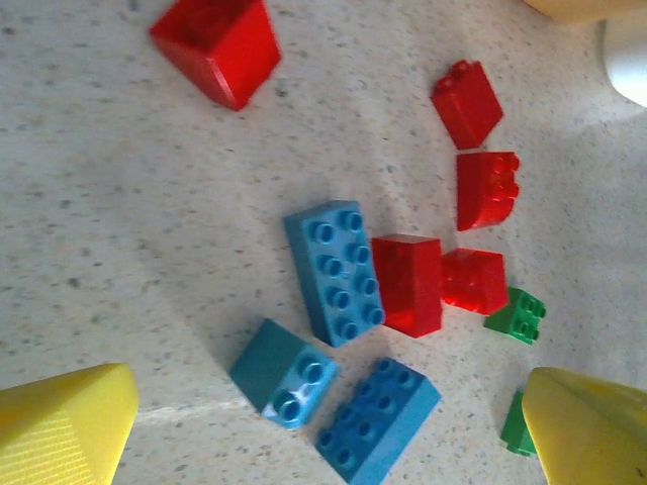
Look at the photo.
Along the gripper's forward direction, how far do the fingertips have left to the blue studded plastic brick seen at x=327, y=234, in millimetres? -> Roughly 88 mm ahead of the tips.
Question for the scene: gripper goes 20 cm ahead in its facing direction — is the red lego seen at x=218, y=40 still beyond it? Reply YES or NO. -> NO
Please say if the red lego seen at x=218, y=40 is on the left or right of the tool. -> Left, I think.
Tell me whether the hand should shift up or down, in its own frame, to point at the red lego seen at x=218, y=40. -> In gripper coordinates, the vertical direction toward the red lego seen at x=218, y=40 is up.
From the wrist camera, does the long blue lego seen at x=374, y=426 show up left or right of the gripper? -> Going by the photo, right.
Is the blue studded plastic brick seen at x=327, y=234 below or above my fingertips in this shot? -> The blue studded plastic brick seen at x=327, y=234 appears above the fingertips in the shot.
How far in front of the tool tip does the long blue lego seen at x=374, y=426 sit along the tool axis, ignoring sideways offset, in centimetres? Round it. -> About 6 cm.
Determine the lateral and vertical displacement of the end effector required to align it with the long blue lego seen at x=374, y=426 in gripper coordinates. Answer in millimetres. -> You'd move 23 mm to the right and 96 mm down.
